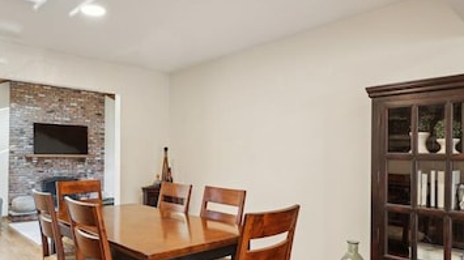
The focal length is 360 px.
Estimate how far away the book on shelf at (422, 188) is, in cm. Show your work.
Edge pixels: (422, 172), (422, 206)
Real size: about 21.5 cm
Size in the image = 206 - 172 = 34 px
Distance from the camera = focal length * real size / size in the image = 360 * 21.5 / 34 = 227.6 cm
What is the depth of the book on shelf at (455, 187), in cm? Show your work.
Edge pixels: (456, 169), (455, 209)
Real size: about 23.9 cm
Size in the image = sqrt((456 - 455)^2 + (209 - 169)^2) = 40 px
Distance from the camera = focal length * real size / size in the image = 360 * 23.9 / 40 = 215.1 cm
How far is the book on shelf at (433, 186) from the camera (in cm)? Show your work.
Edge pixels: (433, 169), (432, 207)
Real size: about 23.1 cm
Size in the image = sqrt((433 - 432)^2 + (207 - 169)^2) = 38 px
Distance from the camera = focal length * real size / size in the image = 360 * 23.1 / 38 = 218.8 cm
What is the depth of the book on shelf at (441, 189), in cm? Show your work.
Edge pixels: (440, 170), (440, 208)
Real size: about 23.0 cm
Size in the image = 208 - 170 = 38 px
Distance from the camera = focal length * real size / size in the image = 360 * 23.0 / 38 = 217.9 cm
